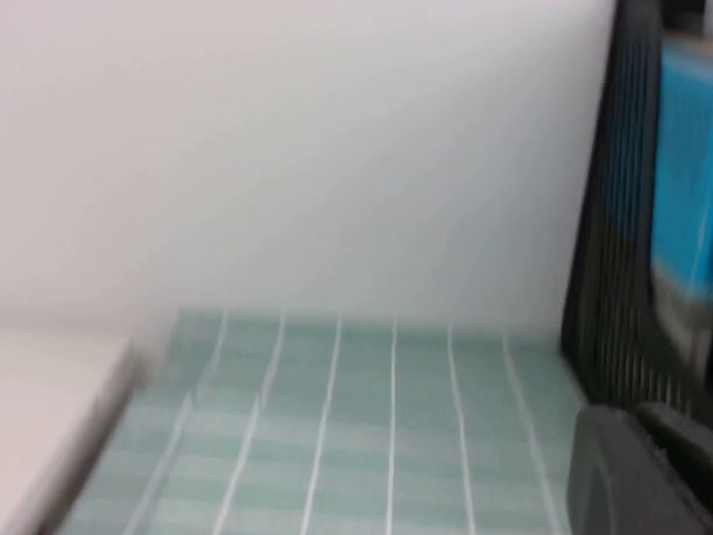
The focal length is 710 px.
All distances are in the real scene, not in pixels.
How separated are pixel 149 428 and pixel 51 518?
0.081 meters

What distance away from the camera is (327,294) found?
2.049 feet

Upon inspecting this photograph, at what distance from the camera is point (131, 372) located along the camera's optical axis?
0.601 metres

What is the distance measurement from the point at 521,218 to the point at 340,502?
0.290 m

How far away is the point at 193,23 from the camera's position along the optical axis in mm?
532

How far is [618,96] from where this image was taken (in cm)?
50.1

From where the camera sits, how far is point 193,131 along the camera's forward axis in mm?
565

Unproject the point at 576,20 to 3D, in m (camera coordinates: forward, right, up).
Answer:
(0.532, 0.163, 0.183)

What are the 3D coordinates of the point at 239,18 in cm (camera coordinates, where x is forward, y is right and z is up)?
(53.0, -8.7, 18.5)

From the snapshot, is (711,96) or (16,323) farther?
(16,323)

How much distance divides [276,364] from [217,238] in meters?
0.121

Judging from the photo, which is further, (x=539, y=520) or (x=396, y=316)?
(x=396, y=316)

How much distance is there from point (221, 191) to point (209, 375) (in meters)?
0.151

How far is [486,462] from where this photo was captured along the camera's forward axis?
1.538 ft

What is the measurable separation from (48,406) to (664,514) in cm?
49.4

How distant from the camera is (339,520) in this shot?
0.414 meters

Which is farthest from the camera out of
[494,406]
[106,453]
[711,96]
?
[494,406]

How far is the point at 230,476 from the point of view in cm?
44.3

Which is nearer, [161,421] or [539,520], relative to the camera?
[539,520]

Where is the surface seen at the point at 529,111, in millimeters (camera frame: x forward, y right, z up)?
(559, 136, 122)

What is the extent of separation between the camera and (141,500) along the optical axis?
0.419 meters

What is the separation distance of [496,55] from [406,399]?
269 millimetres

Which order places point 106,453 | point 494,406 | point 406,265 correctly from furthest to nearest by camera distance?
1. point 406,265
2. point 494,406
3. point 106,453
